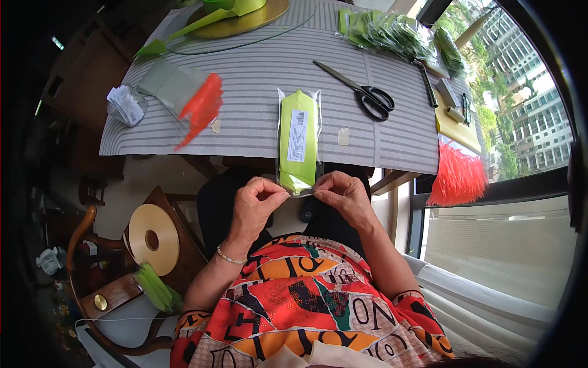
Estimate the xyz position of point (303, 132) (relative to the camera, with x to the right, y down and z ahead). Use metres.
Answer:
(0.012, -0.093, 0.329)

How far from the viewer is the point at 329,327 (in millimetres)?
177

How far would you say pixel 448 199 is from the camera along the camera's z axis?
1.172 ft

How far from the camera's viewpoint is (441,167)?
343mm

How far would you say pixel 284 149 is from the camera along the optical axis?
0.328m

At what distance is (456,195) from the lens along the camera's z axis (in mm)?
350

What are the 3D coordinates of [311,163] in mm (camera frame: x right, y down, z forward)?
(26, -37, 337)

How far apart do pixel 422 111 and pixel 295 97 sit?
318mm

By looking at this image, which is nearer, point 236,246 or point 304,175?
point 236,246

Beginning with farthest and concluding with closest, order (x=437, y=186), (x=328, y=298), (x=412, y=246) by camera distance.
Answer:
(x=412, y=246)
(x=437, y=186)
(x=328, y=298)

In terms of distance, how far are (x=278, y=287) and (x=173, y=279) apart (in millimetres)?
586

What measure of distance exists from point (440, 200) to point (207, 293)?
0.545m

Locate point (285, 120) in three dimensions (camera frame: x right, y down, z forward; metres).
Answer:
(-0.021, -0.116, 0.326)

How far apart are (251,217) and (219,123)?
0.629ft

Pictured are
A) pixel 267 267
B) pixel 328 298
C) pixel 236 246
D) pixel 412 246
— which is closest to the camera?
pixel 328 298

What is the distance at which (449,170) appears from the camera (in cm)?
33.9

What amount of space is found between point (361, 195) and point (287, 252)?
173mm

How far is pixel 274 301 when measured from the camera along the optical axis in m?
0.220

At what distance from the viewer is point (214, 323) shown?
18.8 cm

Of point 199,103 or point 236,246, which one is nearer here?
point 236,246

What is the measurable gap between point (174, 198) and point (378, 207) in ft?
3.809

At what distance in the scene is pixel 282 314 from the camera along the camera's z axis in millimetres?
200

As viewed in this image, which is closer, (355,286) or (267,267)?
(355,286)
